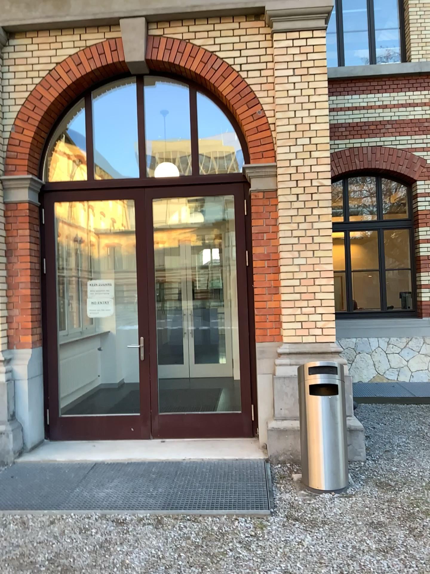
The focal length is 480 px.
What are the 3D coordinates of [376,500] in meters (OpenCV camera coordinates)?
(1.23, 1.67, 3.63)

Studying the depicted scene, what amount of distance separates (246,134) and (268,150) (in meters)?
0.32

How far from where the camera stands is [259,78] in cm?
489

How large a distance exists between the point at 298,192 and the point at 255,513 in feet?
9.50

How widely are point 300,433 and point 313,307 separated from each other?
120 centimetres

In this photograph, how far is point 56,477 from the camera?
4125 millimetres

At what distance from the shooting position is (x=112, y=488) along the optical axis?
12.7ft

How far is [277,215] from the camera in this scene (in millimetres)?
4746

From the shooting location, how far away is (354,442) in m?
4.64

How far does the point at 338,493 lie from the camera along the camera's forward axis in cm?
376

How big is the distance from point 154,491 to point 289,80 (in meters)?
3.98

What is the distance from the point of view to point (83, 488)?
389cm

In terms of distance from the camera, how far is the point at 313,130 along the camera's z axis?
4.73 meters

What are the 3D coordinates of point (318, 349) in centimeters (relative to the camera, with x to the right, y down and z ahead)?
(100, 66, 459)

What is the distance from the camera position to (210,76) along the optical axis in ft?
16.2

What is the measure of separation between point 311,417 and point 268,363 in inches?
37.3

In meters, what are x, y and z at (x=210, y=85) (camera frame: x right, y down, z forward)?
(-0.04, -2.04, 4.98)
